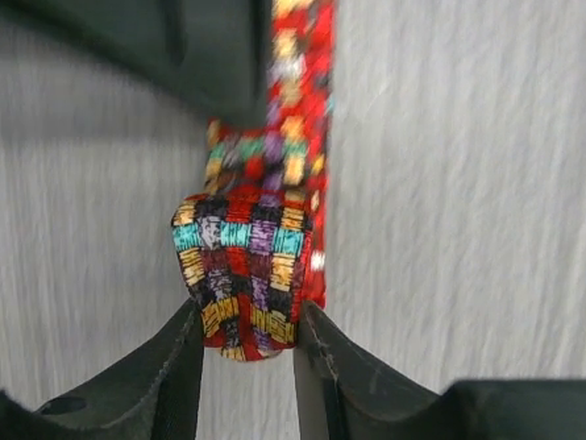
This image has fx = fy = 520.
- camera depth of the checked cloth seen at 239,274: 12.4 cm
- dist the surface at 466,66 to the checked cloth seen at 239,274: 10.9 cm
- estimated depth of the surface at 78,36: 11.8 cm
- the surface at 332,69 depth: 17.4 cm
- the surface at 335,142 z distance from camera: 17.9 cm
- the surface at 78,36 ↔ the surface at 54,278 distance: 9.7 cm
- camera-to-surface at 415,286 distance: 19.0 cm
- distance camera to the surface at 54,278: 18.2 cm
